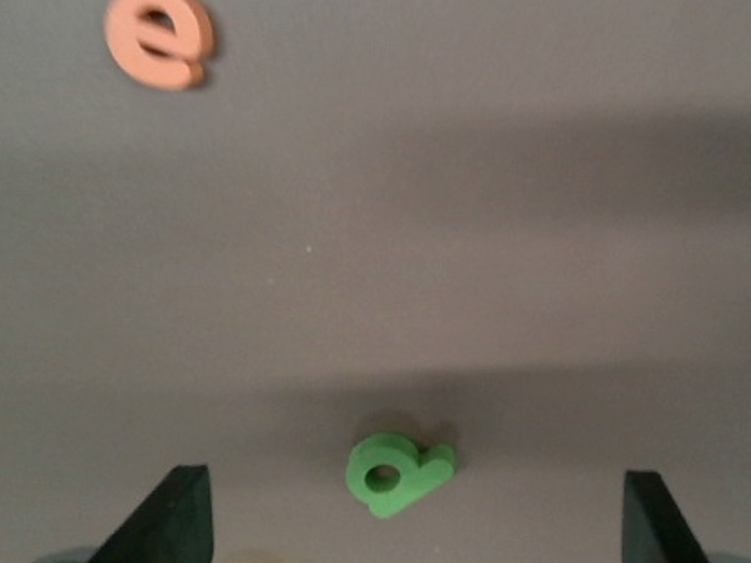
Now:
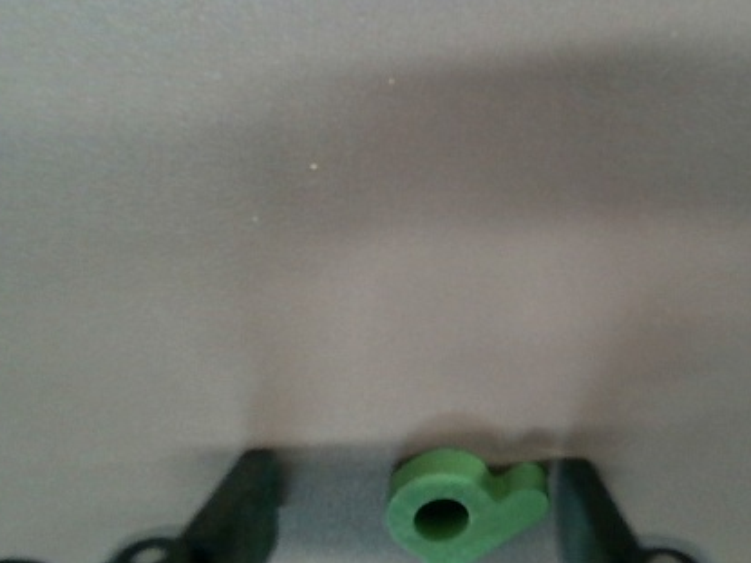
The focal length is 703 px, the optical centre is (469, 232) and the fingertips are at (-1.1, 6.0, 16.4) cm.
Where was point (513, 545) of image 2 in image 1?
[430, 497]
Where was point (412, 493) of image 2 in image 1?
[363, 460]
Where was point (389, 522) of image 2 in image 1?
[348, 479]
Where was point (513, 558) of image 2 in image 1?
[430, 506]
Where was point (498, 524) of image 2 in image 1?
[420, 482]
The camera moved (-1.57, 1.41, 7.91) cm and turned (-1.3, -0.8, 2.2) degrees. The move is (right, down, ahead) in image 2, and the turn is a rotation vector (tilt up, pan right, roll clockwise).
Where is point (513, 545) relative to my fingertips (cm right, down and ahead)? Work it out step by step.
Match in image 1: (430, 497)
Lens distortion: small
With the camera's turn undone = (430, 497) rotated by (1.3, 0.8, -2.2) degrees = (450, 480)
Shift in y = 480 - 545 = -65 px
Pixels from centre = 480 - 232 = 248 px
Depth = (focal length * move down - pixels from centre * move ahead) / shift = (703 * 1.41 - 248 * 7.91) / (-65) = (991.23 - 1961.68) / (-65) = -970.45 / (-65) = 14.9 cm
Right of the camera = (x - centre x) * depth / focal length = (513 - 469) * 14.9 / 703 = 0.9 cm
Down from the camera = (y - centre y) * depth / focal length = (545 - 232) * 14.9 / 703 = 6.6 cm
Offset = (right, down, depth) - fingertips = (0.9, 6.6, 14.9) - (-1.1, 6.0, 16.4) = (2.0, 0.6, -1.5) cm
Would the fingertips close on that exact spot? yes
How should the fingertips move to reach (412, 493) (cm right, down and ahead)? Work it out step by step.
Match in image 1: (363, 460)
Lens distortion: small
With the camera's turn undone = (363, 460) rotated by (1.3, 0.8, -2.2) degrees = (382, 446)
Shift in y = 446 - 493 = -47 px
Pixels from centre = 446 - 232 = 214 px
Depth = (focal length * move down - pixels from centre * move ahead) / shift = (703 * 1.41 - 214 * 7.91) / (-47) = (991.23 - 1692.74) / (-47) = -701.51 / (-47) = 14.9 cm
Right of the camera = (x - centre x) * depth / focal length = (412 - 469) * 14.9 / 703 = -1.2 cm
Down from the camera = (y - centre y) * depth / focal length = (493 - 232) * 14.9 / 703 = 5.5 cm
Offset = (right, down, depth) - fingertips = (-1.2, 5.5, 14.9) - (-1.1, 6.0, 16.4) = (-0.1, -0.5, -1.5) cm
Would the fingertips close on that exact spot? yes
